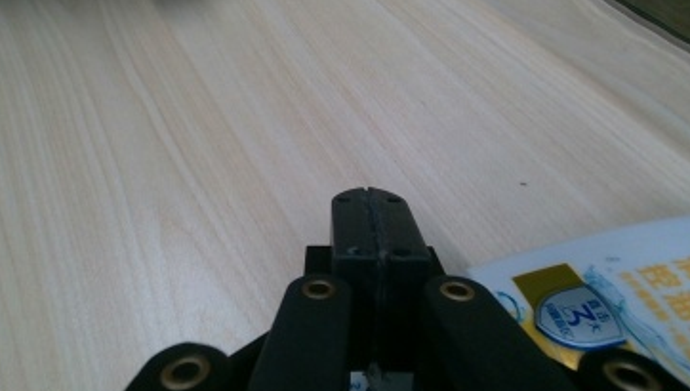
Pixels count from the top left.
[INFO] closest between pixel (342, 233) and pixel (246, 128): pixel (342, 233)
[INFO] farther one between pixel (246, 191) and pixel (67, 134): pixel (67, 134)
[INFO] camera range to the white packet at (624, 296): 9.0 cm
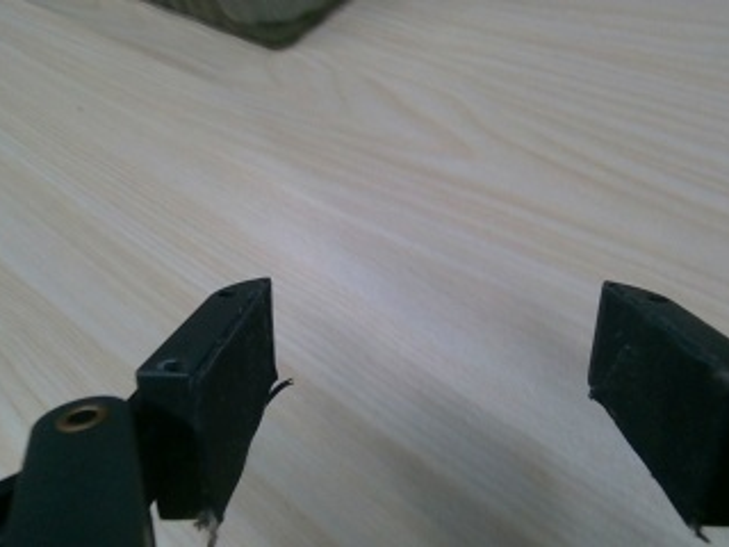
[INFO] closest between pixel (85, 324) and pixel (158, 126): pixel (85, 324)
[INFO] farther one between pixel (203, 51) and pixel (440, 484): pixel (203, 51)
[INFO] camera range to pixel (652, 101): 19.4 cm
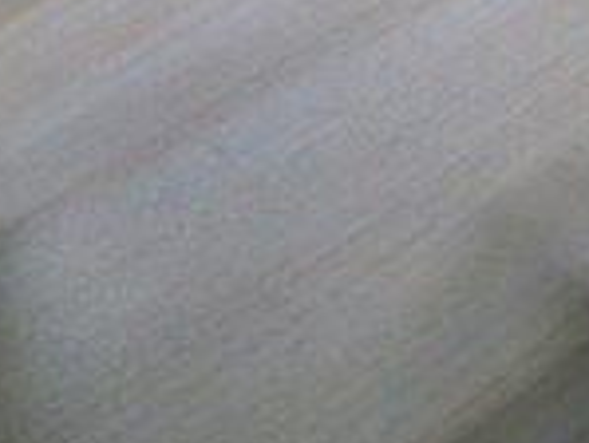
[INFO] camera range to pixel (168, 310): 11.1 cm
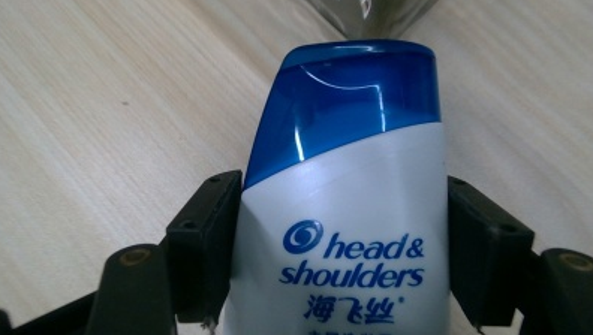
[INFO] camera range to the shampoo bottle at (343, 237): 6.4 cm
